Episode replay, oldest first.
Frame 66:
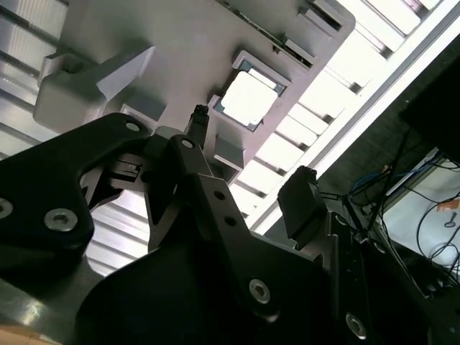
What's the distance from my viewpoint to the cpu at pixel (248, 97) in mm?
About 267 mm from the camera.
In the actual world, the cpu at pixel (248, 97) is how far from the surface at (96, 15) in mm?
Around 151 mm.
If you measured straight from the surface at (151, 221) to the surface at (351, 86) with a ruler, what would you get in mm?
Estimated: 254 mm.
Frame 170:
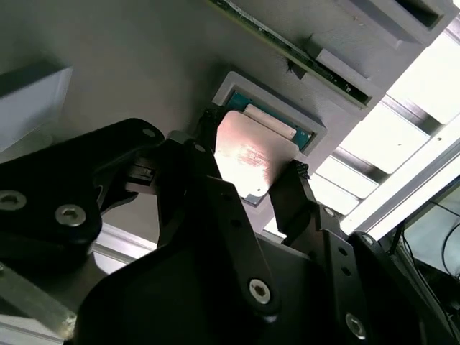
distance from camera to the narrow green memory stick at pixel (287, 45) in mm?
119 mm or so.
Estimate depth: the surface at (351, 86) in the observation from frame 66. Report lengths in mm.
About 282 mm from the camera.
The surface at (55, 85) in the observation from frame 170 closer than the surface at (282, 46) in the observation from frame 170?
No
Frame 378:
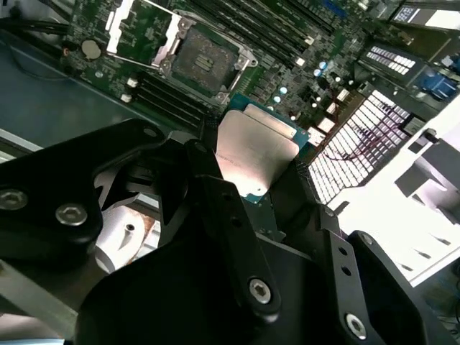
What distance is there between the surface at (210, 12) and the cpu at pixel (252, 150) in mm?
About 215 mm.
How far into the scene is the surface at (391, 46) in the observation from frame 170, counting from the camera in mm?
Its depth is about 131 mm.
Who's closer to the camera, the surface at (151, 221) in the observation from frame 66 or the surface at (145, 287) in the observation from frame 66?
It's the surface at (145, 287) in the observation from frame 66.
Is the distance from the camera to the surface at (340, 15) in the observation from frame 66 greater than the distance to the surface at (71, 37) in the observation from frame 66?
No
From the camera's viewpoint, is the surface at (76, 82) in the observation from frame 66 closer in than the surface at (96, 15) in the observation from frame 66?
Yes
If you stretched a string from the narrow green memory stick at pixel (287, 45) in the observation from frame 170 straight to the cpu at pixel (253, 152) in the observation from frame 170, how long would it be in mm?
52 mm
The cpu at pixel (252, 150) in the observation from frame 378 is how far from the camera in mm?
I'd say 145 mm.
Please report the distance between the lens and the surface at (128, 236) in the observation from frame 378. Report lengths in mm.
Estimated at 439 mm.
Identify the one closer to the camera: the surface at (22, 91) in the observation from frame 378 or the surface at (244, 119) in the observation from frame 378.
the surface at (244, 119) in the observation from frame 378
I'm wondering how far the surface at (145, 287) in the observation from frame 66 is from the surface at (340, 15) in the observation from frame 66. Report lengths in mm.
241 mm
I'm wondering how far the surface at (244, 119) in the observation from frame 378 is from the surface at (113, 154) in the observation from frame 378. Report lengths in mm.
Looks like 68 mm.
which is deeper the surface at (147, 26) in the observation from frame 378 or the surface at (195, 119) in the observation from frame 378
The surface at (195, 119) in the observation from frame 378 lies farther out.
